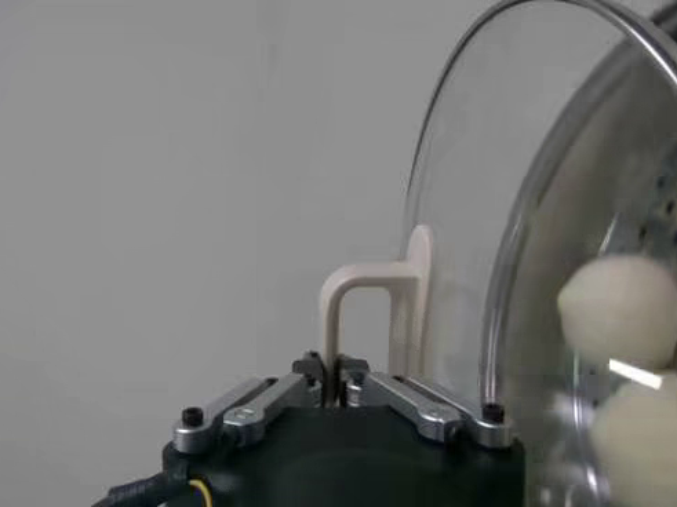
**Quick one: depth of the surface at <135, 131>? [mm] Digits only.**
528

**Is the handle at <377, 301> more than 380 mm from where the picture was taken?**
Yes.

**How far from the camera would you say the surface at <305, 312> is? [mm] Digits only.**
545

